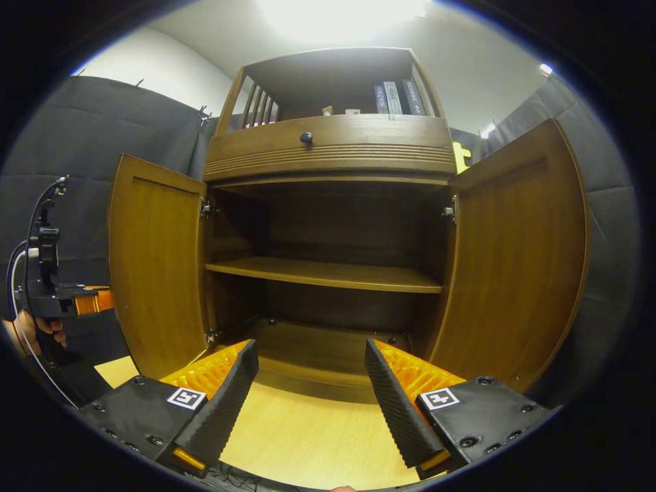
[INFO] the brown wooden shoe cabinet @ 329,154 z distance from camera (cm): 38.0
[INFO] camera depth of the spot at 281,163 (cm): 40.1
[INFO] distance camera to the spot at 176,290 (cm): 41.4
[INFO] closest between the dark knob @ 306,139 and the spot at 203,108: dark knob @ 306,139
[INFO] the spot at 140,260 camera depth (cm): 31.6
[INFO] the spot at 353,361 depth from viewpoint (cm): 55.2
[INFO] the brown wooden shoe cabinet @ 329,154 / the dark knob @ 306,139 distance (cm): 5.8
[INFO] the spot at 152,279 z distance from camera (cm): 34.5
